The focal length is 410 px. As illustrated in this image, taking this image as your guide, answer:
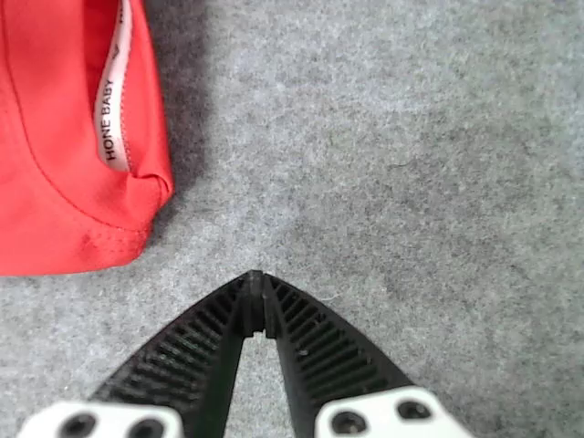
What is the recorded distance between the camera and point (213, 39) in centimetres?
14.7

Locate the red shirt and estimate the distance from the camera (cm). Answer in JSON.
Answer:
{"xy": [64, 137], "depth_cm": 13.1}

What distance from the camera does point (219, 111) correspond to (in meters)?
0.148

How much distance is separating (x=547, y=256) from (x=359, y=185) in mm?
68

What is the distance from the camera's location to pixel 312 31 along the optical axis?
14.5 cm

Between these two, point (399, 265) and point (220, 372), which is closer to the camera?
point (220, 372)

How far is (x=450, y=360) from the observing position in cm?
14.7

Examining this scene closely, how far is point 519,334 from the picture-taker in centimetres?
14.4

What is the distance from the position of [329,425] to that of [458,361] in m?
0.093

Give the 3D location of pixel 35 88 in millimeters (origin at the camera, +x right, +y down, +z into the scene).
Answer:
(-75, -39, 127)

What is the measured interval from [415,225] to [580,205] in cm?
5.5

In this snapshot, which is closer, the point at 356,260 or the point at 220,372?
the point at 220,372

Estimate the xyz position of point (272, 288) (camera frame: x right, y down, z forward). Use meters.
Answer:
(-0.003, 0.021, 0.120)

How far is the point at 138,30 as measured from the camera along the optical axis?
5.20 inches

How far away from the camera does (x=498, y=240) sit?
5.62 inches

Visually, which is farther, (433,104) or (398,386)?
(433,104)

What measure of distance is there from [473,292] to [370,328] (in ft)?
0.123

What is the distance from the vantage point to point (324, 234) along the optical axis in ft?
0.484
